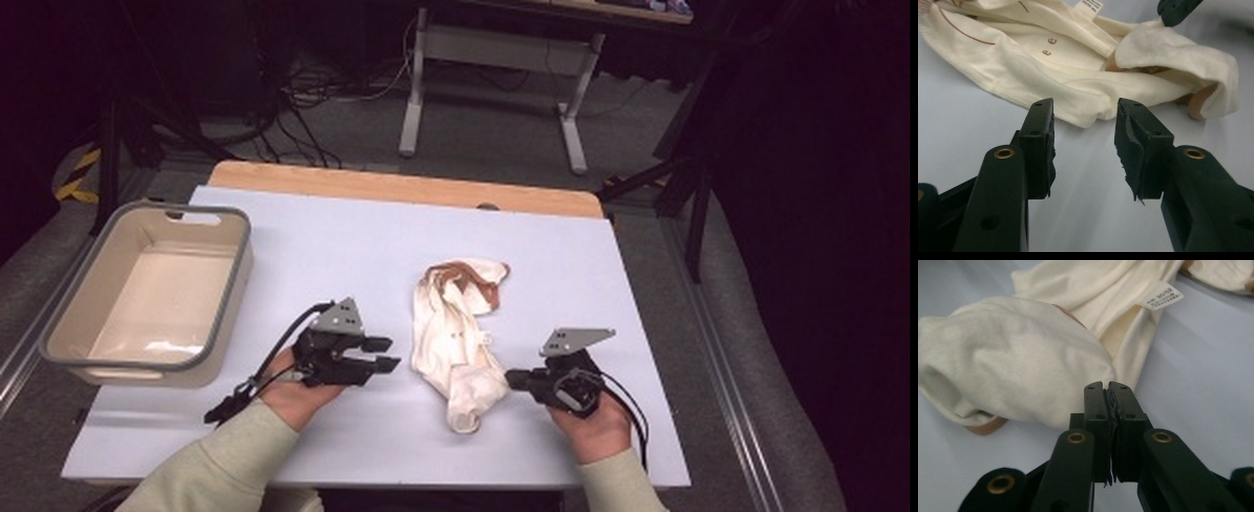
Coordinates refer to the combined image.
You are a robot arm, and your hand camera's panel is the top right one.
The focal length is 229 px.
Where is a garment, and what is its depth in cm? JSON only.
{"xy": [1056, 67], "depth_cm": 19.9}
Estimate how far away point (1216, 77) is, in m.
0.158
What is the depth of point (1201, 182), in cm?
6.1
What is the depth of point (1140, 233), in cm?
13.9
